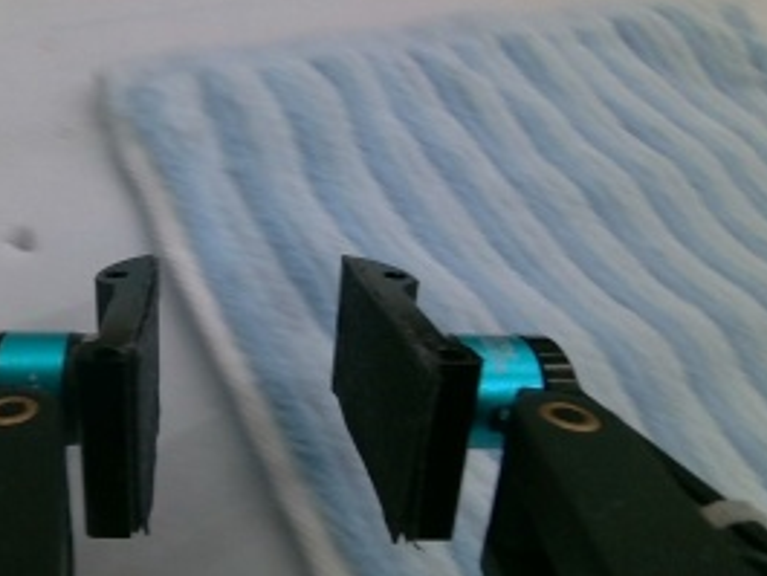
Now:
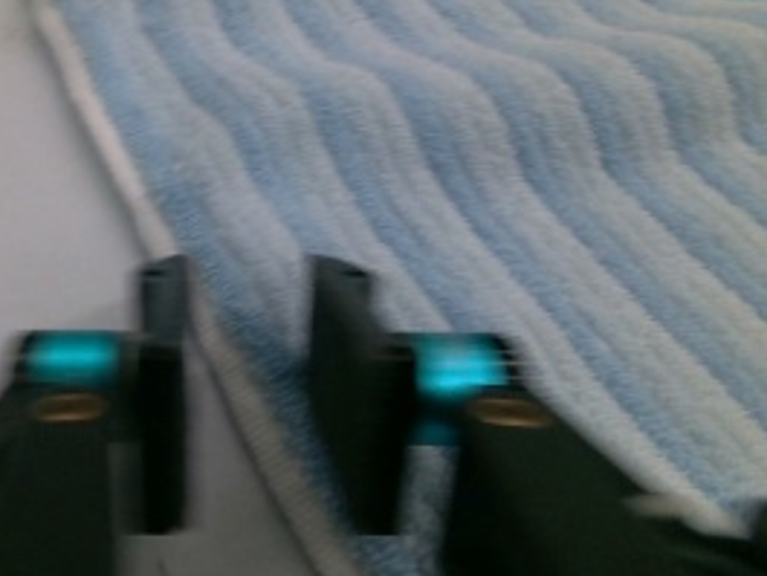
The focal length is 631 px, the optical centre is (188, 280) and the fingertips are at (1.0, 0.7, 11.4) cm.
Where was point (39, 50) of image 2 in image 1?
[119, 176]
